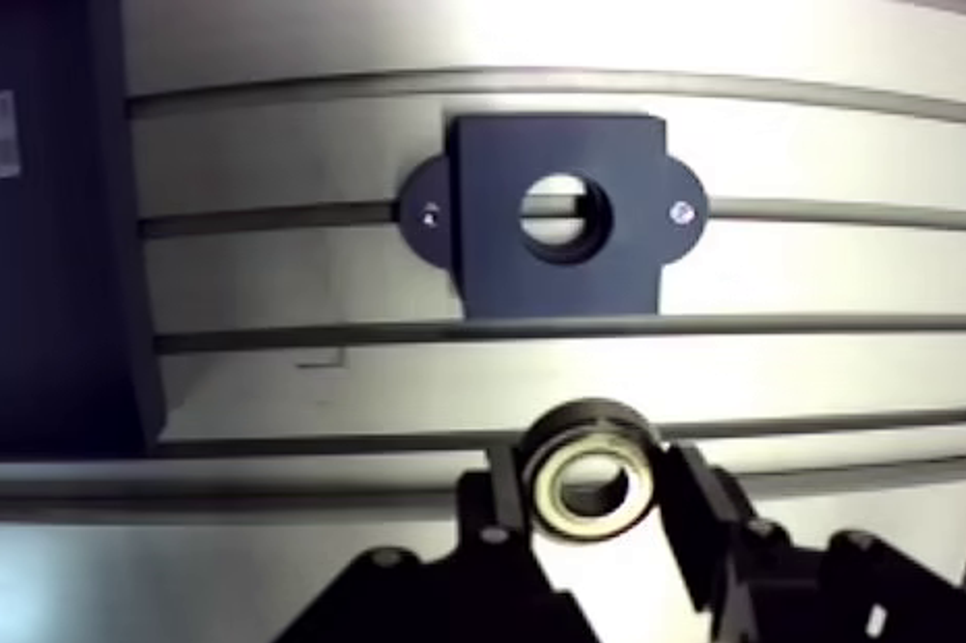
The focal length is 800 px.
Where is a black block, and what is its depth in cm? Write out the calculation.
Position in the image: (494, 252)
Edge pixels: (396, 215), (707, 215)
Size in the image = 707 - 396 = 311 px
Actual size ~ 12.0 cm
Depth = focal length * actual size / size in the image = 800 * 12.0 / 311 = 30.9 cm
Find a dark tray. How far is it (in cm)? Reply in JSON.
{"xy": [11, 270], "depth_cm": 29.7}
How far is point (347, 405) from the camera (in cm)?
33.3
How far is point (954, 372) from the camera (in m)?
0.334
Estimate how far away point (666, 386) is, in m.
0.333
